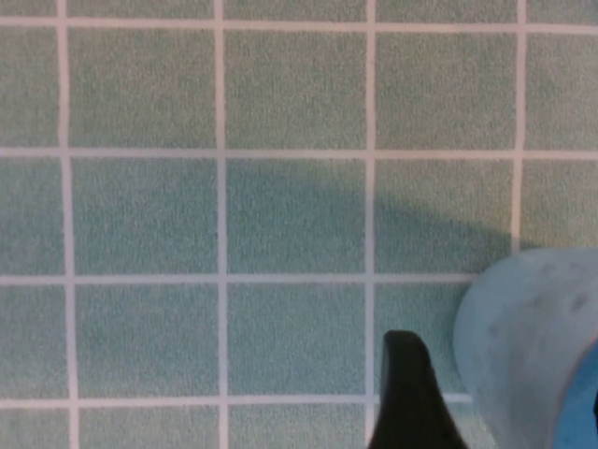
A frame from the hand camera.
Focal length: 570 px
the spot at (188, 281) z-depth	183 mm
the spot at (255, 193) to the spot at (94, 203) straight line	51 mm
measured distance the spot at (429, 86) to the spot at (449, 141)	19 mm
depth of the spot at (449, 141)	186 mm
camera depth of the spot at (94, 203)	181 mm
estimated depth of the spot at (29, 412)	182 mm
